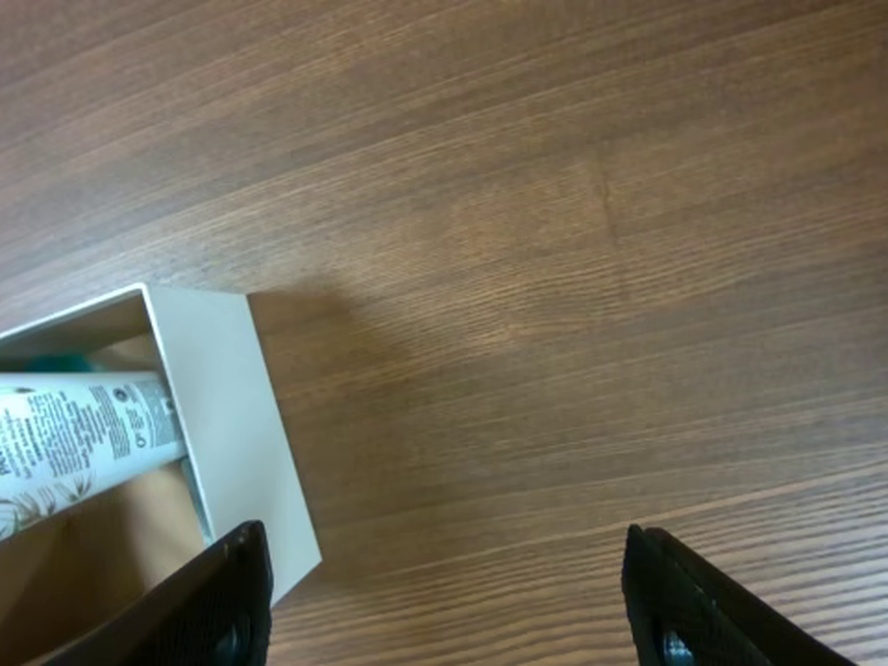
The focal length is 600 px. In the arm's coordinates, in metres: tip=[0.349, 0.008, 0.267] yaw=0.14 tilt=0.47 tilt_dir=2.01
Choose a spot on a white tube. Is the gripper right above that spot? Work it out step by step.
White tube: pixel (0, 444)
Where the gripper would land: (530, 396)
Error right in the image ≈ -0.203 m
Error up in the image ≈ -0.009 m
Image right, in the arm's axes = (cos(yaw), sin(yaw)) = (cos(0.14), sin(0.14)) = (0.990, 0.140)
Image up, in the arm's axes = (-sin(yaw), cos(yaw)) = (-0.140, 0.990)
Move = error right × image right + error up × image up = -0.203 × (0.990, 0.140) + (-0.009) × (-0.140, 0.990) = (-0.200, -0.037) m
Goal = tip + move = (0.349, 0.008) + (-0.200, -0.037) = (0.149, -0.029) m
Distance to move = √((-0.200)² + (-0.037)²) = 0.203 m
Lined up (within 0.02 m)? 0.203 ≥ 0.02, so no
